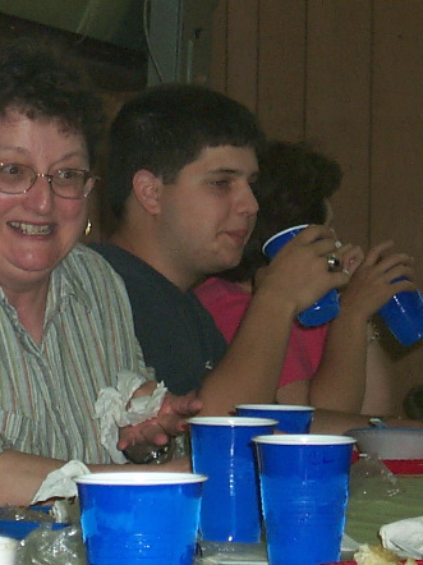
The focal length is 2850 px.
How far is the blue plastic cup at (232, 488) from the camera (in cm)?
278.6
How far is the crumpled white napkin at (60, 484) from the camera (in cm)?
298.2
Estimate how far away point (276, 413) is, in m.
3.03
